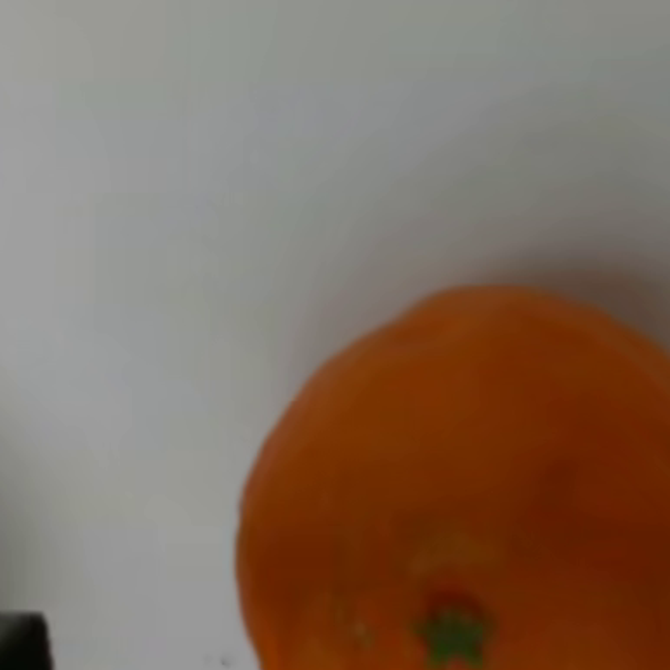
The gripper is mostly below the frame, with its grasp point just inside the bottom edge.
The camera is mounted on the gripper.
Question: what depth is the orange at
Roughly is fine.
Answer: 0.13 m

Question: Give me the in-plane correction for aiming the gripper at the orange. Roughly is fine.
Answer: 0.01 m to the right and 0.01 m up

